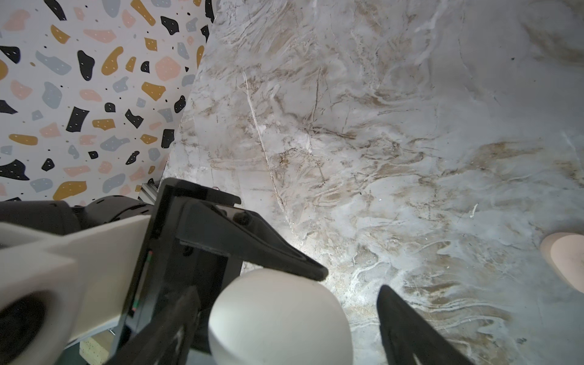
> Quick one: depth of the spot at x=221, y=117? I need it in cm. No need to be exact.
48 cm.
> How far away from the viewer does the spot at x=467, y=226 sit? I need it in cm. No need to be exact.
27 cm.
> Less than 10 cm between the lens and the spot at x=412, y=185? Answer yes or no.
No.
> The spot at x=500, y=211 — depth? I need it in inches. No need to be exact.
10 in.
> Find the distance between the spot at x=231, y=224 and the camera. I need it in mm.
106 mm.
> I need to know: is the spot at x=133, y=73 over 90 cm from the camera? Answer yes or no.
No.
